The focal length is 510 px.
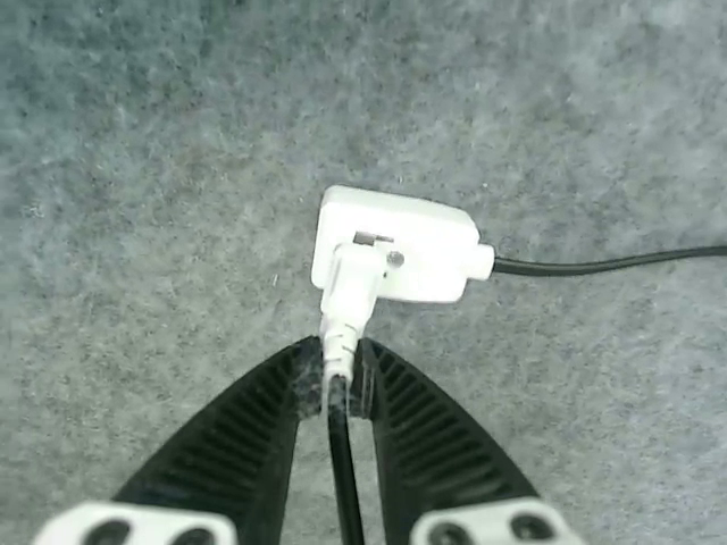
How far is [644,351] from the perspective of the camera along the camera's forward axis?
198 millimetres

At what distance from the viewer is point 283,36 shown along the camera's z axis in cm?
14.6

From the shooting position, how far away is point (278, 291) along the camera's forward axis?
18.4 cm

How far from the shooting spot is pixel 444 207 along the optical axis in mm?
167

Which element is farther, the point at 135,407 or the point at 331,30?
the point at 135,407

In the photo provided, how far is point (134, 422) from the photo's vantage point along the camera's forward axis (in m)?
0.21

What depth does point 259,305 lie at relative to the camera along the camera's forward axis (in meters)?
0.19

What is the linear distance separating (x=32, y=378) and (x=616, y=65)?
0.23 m

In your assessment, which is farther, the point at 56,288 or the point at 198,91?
the point at 56,288

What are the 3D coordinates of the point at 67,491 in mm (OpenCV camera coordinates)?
(-138, 98, 230)

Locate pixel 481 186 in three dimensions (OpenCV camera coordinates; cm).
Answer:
(3.4, -2.8, 16.7)

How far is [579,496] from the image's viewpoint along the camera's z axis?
236 millimetres

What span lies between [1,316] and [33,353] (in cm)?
1.8

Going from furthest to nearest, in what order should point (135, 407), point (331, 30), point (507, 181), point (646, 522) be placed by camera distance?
1. point (646, 522)
2. point (135, 407)
3. point (507, 181)
4. point (331, 30)

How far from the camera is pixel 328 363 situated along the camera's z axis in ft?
0.40

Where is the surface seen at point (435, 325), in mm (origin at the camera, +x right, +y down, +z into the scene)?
(23, 20, 191)

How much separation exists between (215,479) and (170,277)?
0.367 feet

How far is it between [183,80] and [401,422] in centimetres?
11.7

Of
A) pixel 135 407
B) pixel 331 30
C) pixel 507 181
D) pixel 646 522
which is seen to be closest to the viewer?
pixel 331 30

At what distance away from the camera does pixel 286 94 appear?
153 millimetres

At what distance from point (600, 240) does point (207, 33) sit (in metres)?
0.14

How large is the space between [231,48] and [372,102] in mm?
43
